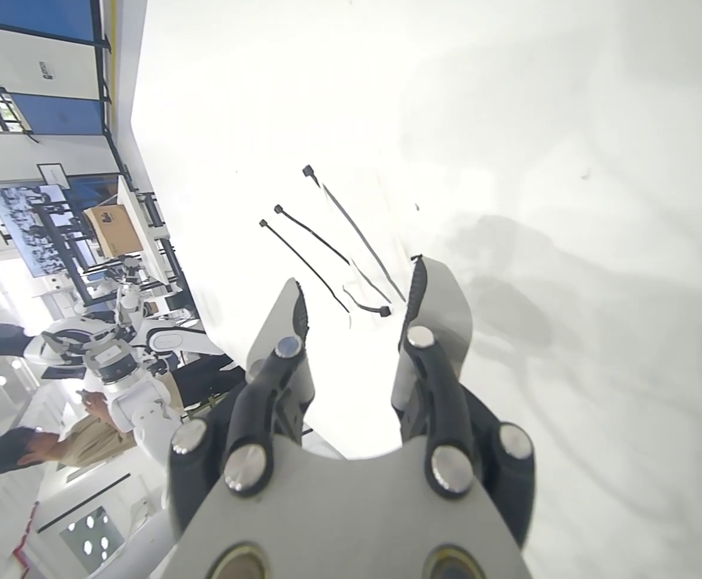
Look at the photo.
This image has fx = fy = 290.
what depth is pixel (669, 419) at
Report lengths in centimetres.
9.4
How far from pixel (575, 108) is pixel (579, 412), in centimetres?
12.2
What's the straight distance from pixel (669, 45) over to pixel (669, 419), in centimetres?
12.2
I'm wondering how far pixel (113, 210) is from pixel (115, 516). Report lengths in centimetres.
518.8
